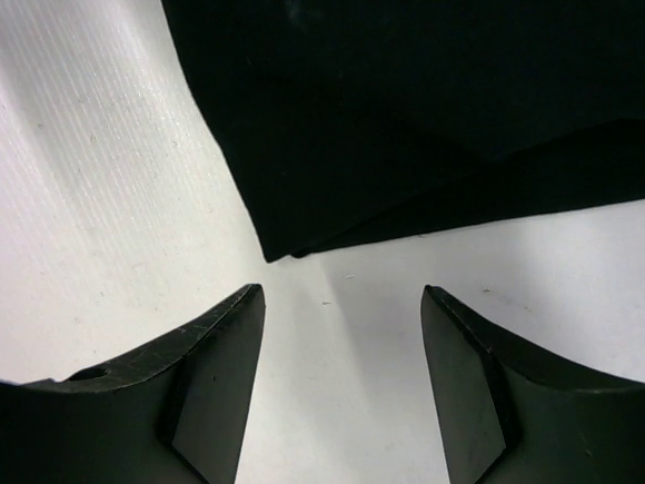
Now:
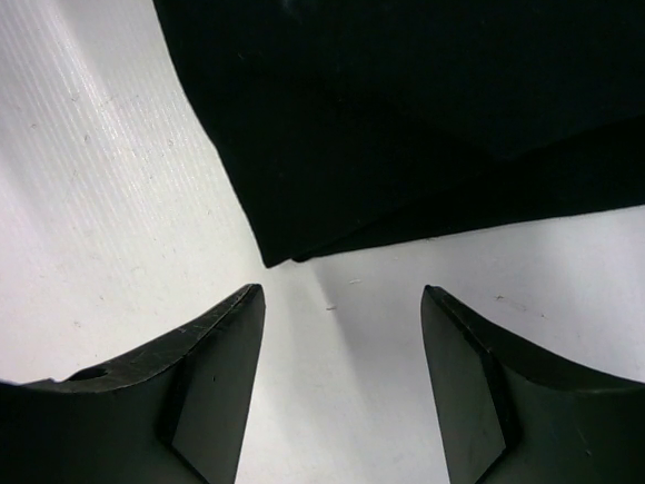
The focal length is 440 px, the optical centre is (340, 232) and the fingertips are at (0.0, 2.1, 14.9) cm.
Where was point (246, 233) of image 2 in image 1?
[247, 230]
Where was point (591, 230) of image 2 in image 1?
[570, 227]
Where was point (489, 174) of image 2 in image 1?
[477, 174]
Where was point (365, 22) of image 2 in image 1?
[365, 33]
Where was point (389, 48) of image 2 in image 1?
[387, 57]
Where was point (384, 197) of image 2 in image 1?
[379, 196]
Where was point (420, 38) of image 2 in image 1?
[416, 49]
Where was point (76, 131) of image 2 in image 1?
[82, 132]
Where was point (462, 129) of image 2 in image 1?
[452, 133]
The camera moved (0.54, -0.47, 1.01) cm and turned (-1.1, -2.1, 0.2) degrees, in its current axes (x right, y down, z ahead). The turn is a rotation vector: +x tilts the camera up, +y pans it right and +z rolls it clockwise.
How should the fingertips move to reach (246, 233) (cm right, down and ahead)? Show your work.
In image 1: (247, 230)
Lens distortion: small
Without the rotation = (247, 230) rotated by (1.1, 2.1, -0.2) degrees = (264, 222)
Disparity in x = 264 - 246 = 18 px
Pixels from centre = 264 - 340 = -76 px
Depth = (focal length * move right - pixels from centre * move ahead) / disparity = (440 * 0.54 - (-76) * 1.01) / 18 = (237.6 - (-76.76)) / 18 = 314.36 / 18 = 17.5 cm
Right of the camera = (x - centre x) * depth / focal length = (246 - 340) * 17.5 / 440 = -3.7 cm
Down from the camera = (y - centre y) * depth / focal length = (233 - 232) * 17.5 / 440 = 0.0 cm
From the fingertips = (right, down, depth) - fingertips = (-3.7, 0.0, 17.5) - (0.0, 2.1, 14.9) = (-3.7, -2.1, 2.6) cm
Between the fingers? no
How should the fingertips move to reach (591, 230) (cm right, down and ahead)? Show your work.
In image 1: (570, 227)
Lens distortion: small, but the parallax is too slight for a reliable depth
Estimated depth ≈ 15.5 cm
Right of the camera = (x - centre x) * depth / focal length = (591 - 340) * 15.5 / 440 = 8.8 cm
Down from the camera = (y - centre y) * depth / focal length = (230 - 232) * 15.5 / 440 = -0.1 cm
From the fingertips = (right, down, depth) - fingertips = (8.8, -0.1, 15.5) - (0.0, 2.1, 14.9) = (8.8, -2.2, 0.6) cm
Between the fingers? no
